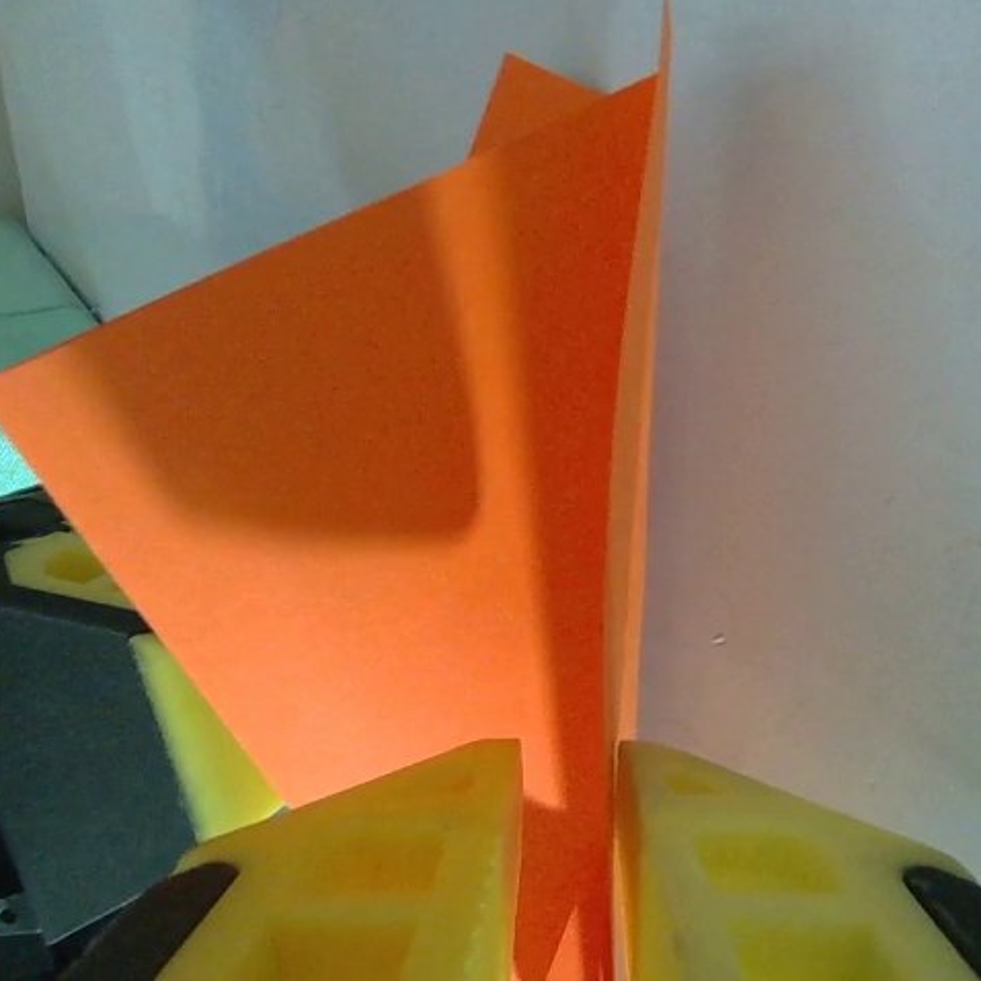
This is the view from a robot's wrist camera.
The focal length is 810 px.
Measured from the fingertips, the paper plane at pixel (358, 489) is 43 mm away.
